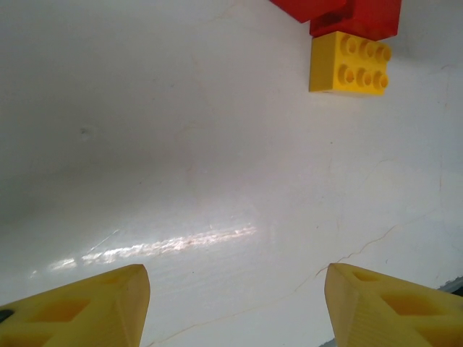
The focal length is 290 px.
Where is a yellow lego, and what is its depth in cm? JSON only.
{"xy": [349, 63], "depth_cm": 16.1}
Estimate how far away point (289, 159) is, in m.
0.17
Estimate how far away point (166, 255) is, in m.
0.14
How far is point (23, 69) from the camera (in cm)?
10.5
